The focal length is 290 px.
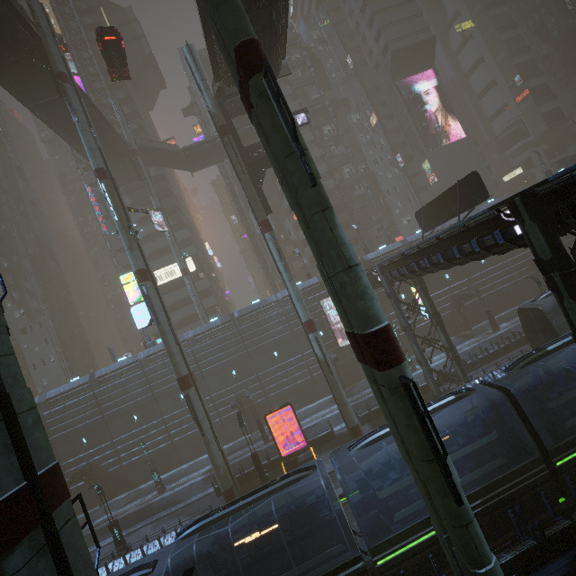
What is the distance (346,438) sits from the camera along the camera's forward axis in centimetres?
2373

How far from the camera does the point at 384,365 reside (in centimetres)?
764

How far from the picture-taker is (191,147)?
42094 millimetres

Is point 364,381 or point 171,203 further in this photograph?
point 171,203

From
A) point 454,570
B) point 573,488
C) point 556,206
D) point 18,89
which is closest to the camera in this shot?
point 454,570

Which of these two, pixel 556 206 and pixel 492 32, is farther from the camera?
pixel 492 32

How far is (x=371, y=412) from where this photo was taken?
2484cm

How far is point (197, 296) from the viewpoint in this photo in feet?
126

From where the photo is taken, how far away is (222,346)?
3491 centimetres

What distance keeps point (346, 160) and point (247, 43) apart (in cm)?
4598

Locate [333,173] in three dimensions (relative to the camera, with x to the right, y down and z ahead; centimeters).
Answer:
(776, -1959, 4916)

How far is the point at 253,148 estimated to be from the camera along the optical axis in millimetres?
25703

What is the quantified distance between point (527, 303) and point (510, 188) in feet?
155

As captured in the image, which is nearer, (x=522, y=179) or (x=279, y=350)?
(x=279, y=350)

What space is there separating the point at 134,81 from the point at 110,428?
6051cm

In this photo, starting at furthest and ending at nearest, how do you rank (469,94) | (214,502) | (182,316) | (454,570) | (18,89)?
(469,94)
(182,316)
(18,89)
(214,502)
(454,570)

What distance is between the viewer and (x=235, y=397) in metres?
32.6

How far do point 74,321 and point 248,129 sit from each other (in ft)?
156

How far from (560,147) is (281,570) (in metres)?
89.5

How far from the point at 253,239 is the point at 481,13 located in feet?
235

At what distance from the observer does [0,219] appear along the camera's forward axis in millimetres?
48531

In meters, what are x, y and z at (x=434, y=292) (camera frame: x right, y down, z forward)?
(19.17, 0.65, 37.75)

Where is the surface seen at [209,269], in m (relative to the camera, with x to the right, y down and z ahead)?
(-15.25, -3.57, 55.78)
